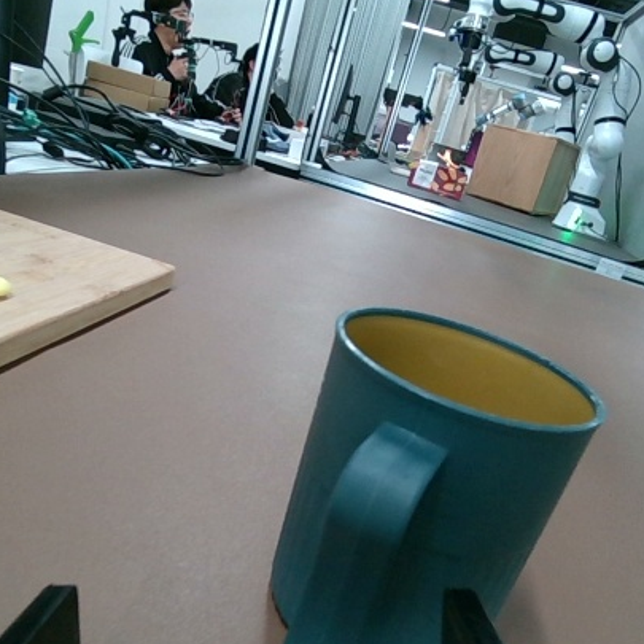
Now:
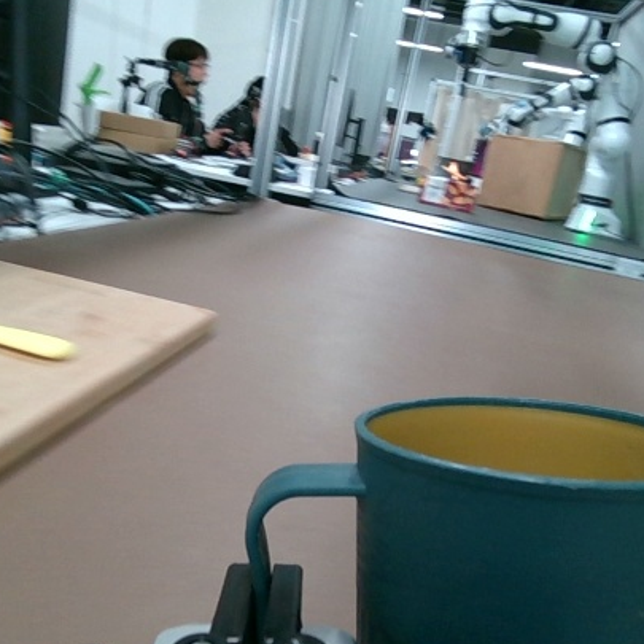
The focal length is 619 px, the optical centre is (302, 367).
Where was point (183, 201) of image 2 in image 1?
[164, 158]
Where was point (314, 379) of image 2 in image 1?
[272, 344]
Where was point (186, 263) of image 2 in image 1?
[157, 218]
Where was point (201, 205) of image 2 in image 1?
[182, 165]
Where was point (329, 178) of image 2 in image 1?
[320, 152]
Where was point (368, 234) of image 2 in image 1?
[352, 210]
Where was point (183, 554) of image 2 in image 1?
[97, 512]
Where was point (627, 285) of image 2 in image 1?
[606, 285]
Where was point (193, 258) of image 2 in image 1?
[165, 214]
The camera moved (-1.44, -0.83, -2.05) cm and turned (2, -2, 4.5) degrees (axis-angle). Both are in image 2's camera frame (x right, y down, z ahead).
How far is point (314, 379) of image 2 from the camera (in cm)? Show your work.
In image 1: (272, 344)
Lens distortion: small
With the camera's turn undone = (272, 344) rotated by (-2, 2, -4.5) degrees = (293, 367)
Disparity in x = 293 - 314 = -21 px
Pixels from centre = 293 - 302 = -9 px
Depth = (focal length * move right - pixels from centre * move ahead) / disparity = (619 * (-1.44) - (-9) * (-2.05)) / (-21) = (-891.36 - 18.45) / (-21) = -909.81 / (-21) = 43.3 cm
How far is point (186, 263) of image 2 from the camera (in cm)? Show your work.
In image 1: (157, 218)
Lens distortion: small
With the camera's turn undone = (157, 218) rotated by (-2, 2, -4.5) degrees = (170, 252)
Disparity in x = 170 - 186 = -16 px
Pixels from centre = 170 - 302 = -132 px
Depth = (focal length * move right - pixels from centre * move ahead) / disparity = (619 * (-1.44) - (-132) * (-2.05)) / (-16) = (-891.36 - 270.6) / (-16) = -1161.96 / (-16) = 72.6 cm
